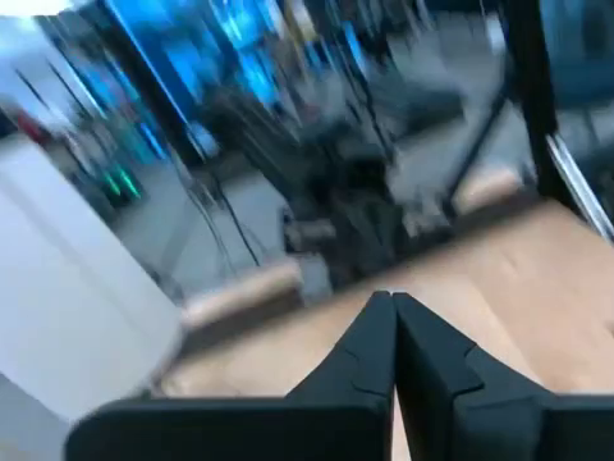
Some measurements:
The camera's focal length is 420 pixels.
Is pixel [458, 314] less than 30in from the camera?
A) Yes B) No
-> A
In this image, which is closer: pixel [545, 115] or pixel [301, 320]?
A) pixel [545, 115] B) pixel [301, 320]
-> A
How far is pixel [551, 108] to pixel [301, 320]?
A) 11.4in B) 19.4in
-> B
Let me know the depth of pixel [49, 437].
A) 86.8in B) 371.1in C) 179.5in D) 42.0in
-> A
